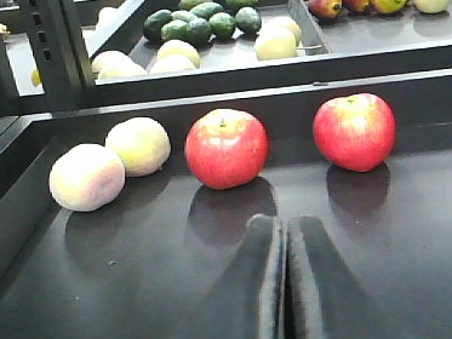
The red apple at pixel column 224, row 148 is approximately four inches in width.
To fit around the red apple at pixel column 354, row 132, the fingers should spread four inches.
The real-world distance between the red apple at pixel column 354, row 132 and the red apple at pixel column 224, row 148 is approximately six inches.
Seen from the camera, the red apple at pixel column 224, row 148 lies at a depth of twenty-seven inches.
